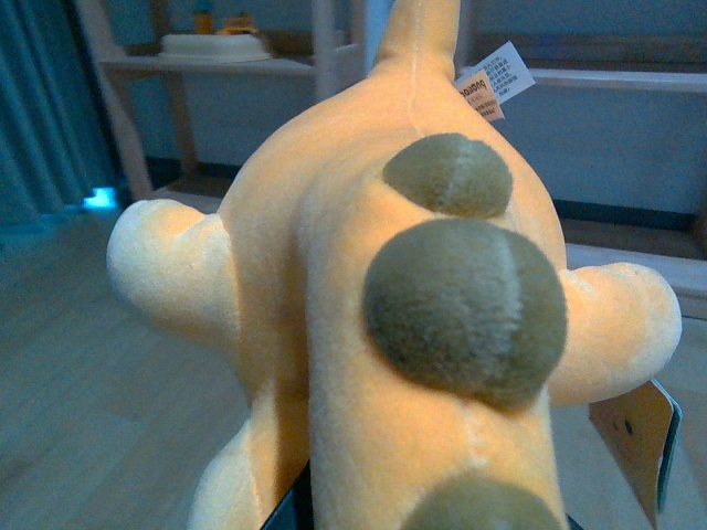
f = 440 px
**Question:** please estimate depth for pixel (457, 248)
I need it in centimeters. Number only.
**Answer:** 6.1

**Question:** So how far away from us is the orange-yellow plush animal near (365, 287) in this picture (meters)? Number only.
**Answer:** 0.065

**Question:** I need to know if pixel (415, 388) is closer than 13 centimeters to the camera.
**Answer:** Yep.

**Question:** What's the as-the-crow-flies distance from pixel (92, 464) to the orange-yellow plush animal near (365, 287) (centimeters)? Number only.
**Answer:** 79.1

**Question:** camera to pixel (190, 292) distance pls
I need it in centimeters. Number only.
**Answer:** 11.6

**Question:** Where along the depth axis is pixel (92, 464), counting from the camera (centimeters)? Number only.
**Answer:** 67.5

